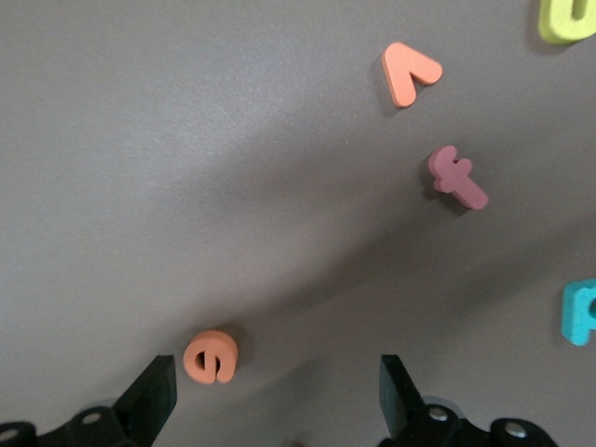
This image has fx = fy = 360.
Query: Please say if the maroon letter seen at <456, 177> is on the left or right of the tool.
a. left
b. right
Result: b
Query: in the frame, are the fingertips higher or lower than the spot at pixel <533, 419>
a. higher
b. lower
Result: a
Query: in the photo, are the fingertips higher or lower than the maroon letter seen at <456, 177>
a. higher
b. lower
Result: b
